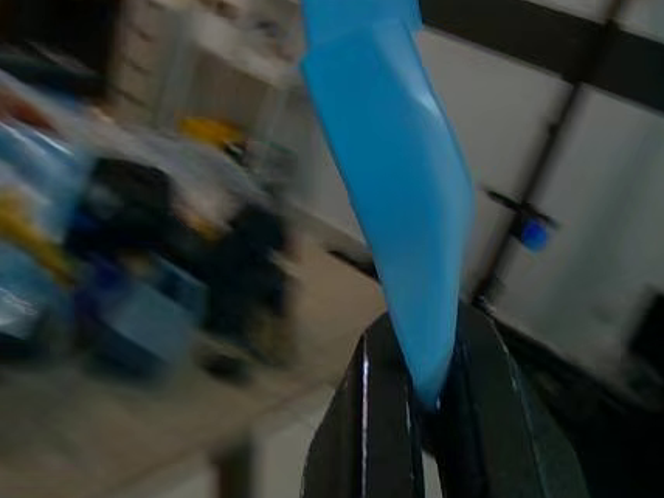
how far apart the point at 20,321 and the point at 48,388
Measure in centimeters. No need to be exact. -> 4
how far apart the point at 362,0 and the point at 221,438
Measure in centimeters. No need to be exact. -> 28
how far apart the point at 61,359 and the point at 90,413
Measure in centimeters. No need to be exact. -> 4
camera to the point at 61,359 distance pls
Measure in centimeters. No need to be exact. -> 35
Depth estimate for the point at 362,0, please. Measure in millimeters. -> 116
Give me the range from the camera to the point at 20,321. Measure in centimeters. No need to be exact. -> 33
